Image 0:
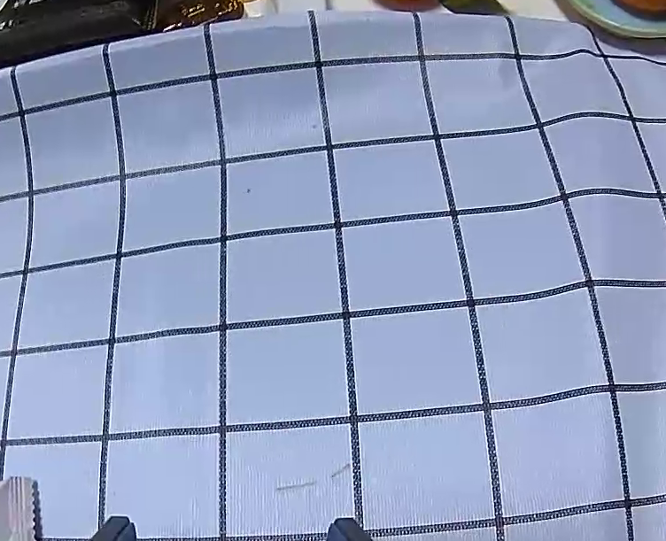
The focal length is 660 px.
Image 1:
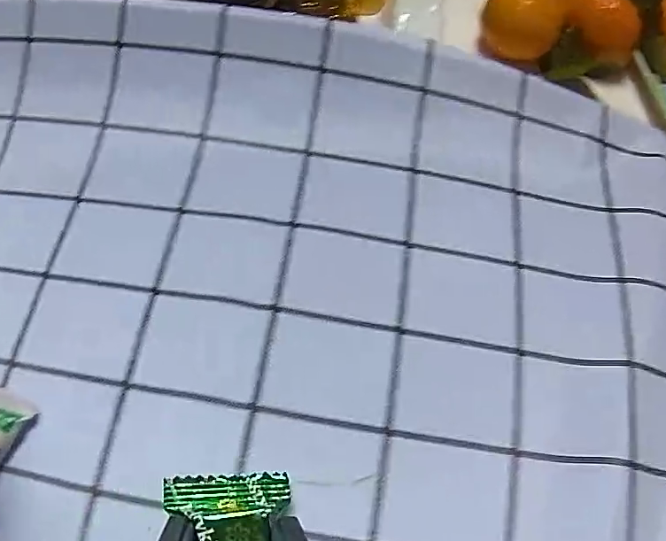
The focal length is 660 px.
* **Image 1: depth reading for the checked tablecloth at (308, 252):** 231 millimetres.
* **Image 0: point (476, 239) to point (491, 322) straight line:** 32 millimetres.
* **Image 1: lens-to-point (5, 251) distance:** 224 millimetres.
